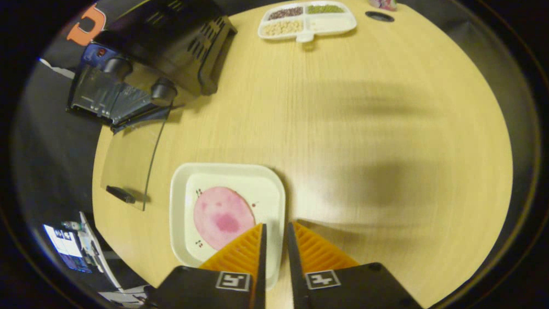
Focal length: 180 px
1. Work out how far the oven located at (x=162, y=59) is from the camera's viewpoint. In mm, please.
138 mm
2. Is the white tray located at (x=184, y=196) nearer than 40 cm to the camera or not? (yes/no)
yes
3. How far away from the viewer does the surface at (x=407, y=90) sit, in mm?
140 mm
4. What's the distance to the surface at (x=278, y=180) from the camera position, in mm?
151 mm
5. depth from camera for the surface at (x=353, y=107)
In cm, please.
16 cm
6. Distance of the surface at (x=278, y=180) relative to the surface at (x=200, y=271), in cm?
10 cm
